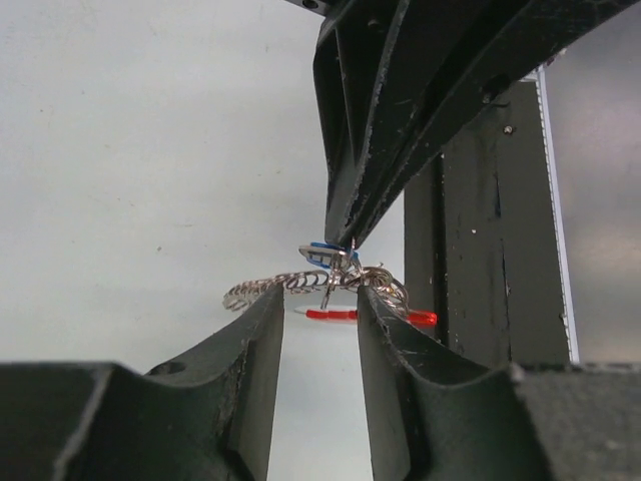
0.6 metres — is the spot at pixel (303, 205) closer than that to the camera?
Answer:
Yes
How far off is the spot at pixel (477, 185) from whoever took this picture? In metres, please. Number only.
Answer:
0.421
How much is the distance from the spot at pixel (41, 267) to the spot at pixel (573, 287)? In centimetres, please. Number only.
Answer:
53.6
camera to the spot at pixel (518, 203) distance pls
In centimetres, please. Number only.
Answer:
41.7
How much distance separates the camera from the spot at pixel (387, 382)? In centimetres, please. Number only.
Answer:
8.5
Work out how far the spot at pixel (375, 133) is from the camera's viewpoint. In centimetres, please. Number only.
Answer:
13.2
